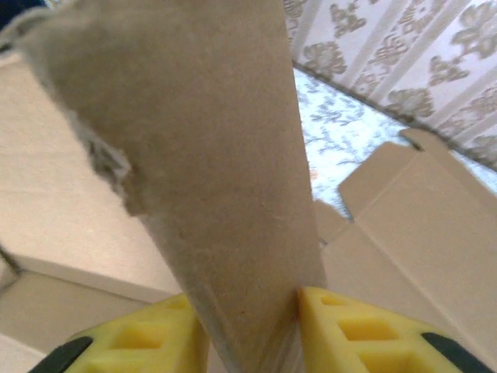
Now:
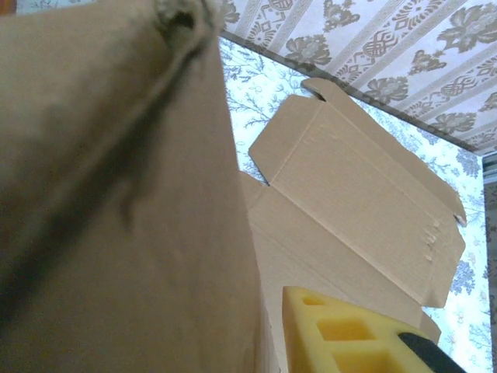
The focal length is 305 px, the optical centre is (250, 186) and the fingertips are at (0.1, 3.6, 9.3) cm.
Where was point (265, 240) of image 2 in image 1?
[343, 273]
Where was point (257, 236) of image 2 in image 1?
[334, 267]
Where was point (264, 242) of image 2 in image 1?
[341, 275]
